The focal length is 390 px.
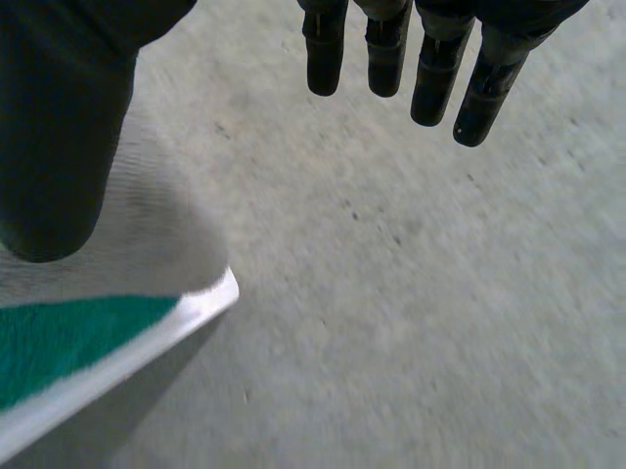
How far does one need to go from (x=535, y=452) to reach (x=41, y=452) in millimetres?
791

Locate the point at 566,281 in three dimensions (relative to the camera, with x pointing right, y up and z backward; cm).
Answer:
(37.8, -7.4, -56.2)

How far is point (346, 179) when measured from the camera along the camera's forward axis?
591 millimetres

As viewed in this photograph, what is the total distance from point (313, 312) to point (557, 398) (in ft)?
1.25

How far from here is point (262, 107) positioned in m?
0.60

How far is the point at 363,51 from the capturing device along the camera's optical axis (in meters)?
0.59

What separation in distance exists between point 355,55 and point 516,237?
36.7cm

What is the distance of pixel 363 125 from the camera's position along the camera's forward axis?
588 millimetres

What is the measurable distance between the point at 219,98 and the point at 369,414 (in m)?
0.55

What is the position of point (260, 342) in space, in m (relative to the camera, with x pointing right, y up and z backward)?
(-0.077, -0.175, -0.606)

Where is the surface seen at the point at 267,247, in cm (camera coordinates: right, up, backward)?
(-6.6, -2.5, -60.3)

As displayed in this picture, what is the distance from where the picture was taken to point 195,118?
0.61m

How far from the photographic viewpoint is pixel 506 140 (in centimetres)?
56.9

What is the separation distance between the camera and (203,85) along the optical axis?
61.0 cm

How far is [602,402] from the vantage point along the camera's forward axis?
1.832ft

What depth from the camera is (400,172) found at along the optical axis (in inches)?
22.96

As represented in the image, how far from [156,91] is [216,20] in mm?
149

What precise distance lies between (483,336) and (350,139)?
0.36 m
